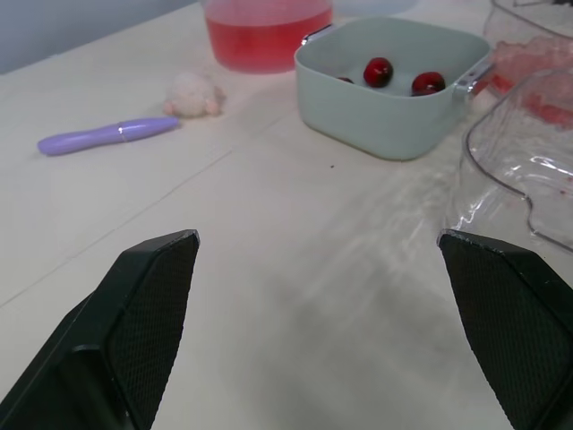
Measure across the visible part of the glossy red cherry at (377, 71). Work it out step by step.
Actual span ≈ 2.9 cm
Endpoints: (366, 66), (390, 78)
Span in the image = √((390 - 366)² + (78 - 66)²) = 27 px
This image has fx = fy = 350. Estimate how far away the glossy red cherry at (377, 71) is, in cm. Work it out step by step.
Depth = focal length × actual span / span in the image = 350 × 2.9 / 27 = 37.6 cm
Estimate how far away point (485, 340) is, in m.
0.079
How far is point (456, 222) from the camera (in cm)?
24.3
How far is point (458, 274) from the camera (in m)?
0.091
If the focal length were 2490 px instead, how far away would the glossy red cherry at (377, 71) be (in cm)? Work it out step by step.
Depth = focal length × actual span / span in the image = 2490 × 2.9 / 27 = 267.4 cm
